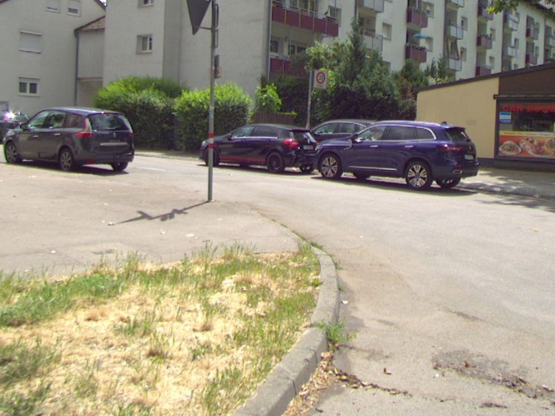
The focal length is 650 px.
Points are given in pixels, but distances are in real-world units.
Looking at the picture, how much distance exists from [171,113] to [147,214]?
64.9 feet

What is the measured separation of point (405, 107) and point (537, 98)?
22.0ft

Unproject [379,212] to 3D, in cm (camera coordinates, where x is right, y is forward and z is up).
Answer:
(176, 1132, -6)

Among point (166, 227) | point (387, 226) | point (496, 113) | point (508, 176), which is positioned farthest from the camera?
point (496, 113)

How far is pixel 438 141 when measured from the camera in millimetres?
16087

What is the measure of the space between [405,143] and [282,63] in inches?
804

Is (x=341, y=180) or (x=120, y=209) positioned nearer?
(x=120, y=209)

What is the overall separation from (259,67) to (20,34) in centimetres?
1701

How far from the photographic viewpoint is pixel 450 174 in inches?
640

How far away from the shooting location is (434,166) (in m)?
16.1

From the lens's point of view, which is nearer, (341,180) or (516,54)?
(341,180)

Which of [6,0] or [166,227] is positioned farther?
[6,0]

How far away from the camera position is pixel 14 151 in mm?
18002

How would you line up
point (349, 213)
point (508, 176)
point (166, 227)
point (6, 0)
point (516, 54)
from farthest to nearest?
1. point (516, 54)
2. point (6, 0)
3. point (508, 176)
4. point (349, 213)
5. point (166, 227)

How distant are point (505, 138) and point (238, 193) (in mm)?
14274

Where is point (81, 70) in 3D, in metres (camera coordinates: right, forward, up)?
(-13.48, 43.72, 9.08)

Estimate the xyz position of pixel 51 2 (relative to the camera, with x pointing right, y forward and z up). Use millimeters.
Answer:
(-15066, 41984, 13186)

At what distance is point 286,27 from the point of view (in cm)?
3756

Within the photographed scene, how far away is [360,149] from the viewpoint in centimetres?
1746

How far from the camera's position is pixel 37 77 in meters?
41.8

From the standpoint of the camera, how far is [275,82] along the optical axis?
33.9m

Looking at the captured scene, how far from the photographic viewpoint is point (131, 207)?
1006cm

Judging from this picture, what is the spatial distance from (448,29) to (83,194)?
4981 cm
